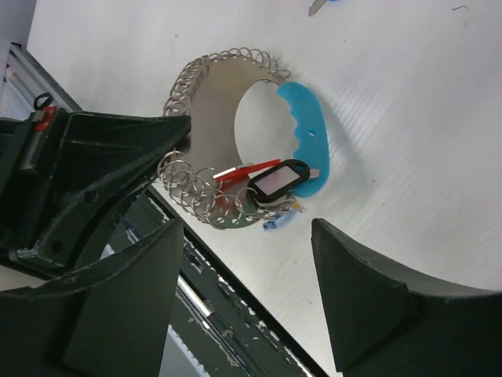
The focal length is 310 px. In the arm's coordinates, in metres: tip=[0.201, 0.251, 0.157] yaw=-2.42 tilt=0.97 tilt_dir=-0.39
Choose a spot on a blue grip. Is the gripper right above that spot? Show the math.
Blue grip: pixel (312, 151)
Going straight down, the gripper lands at: (337, 200)
Gap right in the image ≈ -0.004 m
Gap up in the image ≈ 0.041 m
Image right, in the arm's axes = (cos(yaw), sin(yaw)) = (cos(-2.42), sin(-2.42)) = (-0.751, -0.661)
Image up, in the arm's axes = (-sin(yaw), cos(yaw)) = (0.661, -0.751)
Move = gap right * image right + gap up * image up = -0.004 * (-0.751, -0.661) + 0.041 * (0.661, -0.751) = (0.030, -0.028) m
Goal = tip + move = (0.201, 0.251) + (0.030, -0.028) = (0.231, 0.223) m
Length of the move = sqrt(0.030^2 + (-0.028)^2) = 0.041 m
Lined up (within 0.02 m)? 0.041 >= 0.02, so no
